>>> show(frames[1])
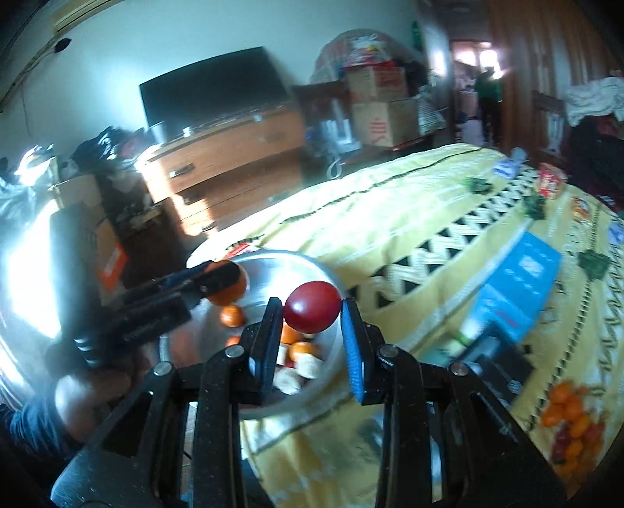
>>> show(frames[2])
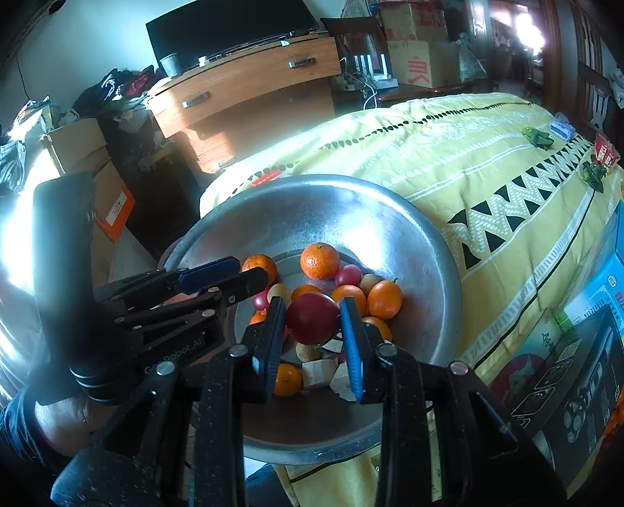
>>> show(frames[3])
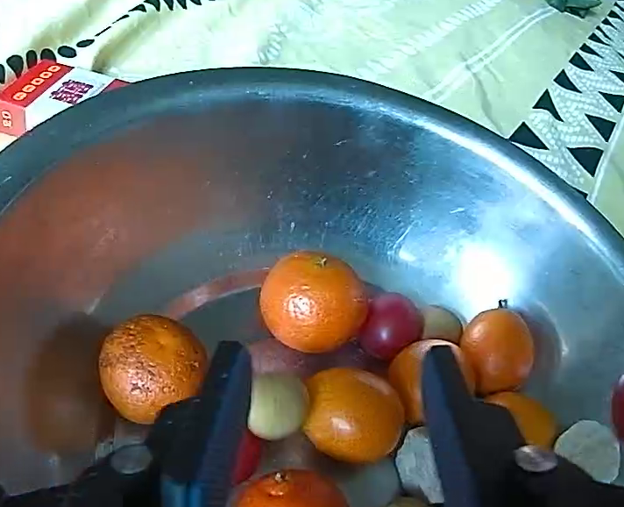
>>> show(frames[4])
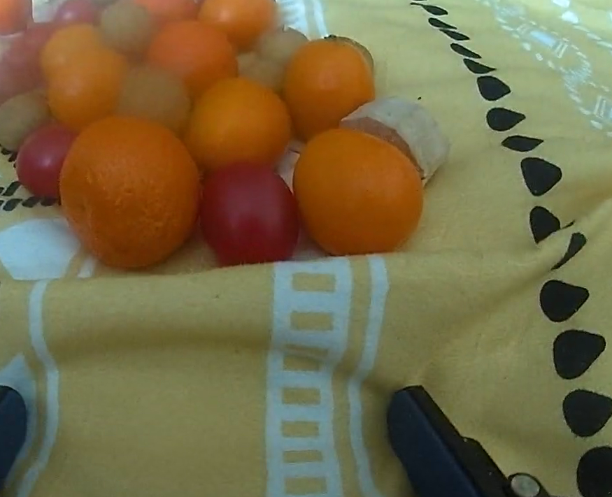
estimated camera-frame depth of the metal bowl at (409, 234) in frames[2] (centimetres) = 22.1
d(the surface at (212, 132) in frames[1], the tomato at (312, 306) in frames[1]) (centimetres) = 108.1
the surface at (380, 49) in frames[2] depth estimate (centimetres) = 113.9
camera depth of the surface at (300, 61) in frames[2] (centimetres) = 73.8
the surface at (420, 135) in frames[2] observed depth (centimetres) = 47.0
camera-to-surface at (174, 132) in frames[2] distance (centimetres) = 75.2
